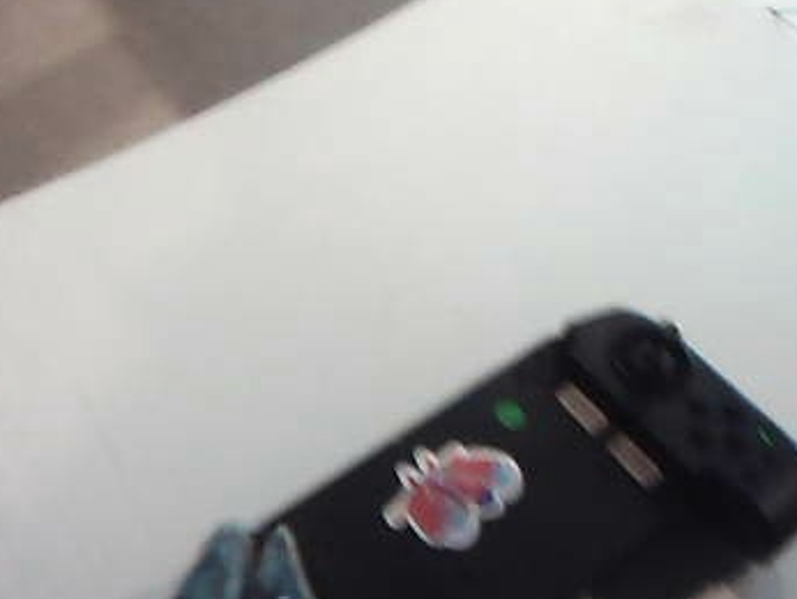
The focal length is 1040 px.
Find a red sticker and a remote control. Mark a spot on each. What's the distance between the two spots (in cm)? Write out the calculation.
Red sticker: at (450, 491), depth ≈ 35.3 cm
Remote control: at (519, 521), depth ≈ 34.9 cm
Difference in the image plane ≈ 2.4 cm
Depth difference = 35.3 − 34.9 = 0.4 cm
Total distance = √(difference in the image plane² + depth difference²) = √(2.4² + 0.4²) = 2.4 cm
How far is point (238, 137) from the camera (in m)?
0.473
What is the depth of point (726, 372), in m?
0.440
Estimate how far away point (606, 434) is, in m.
0.375
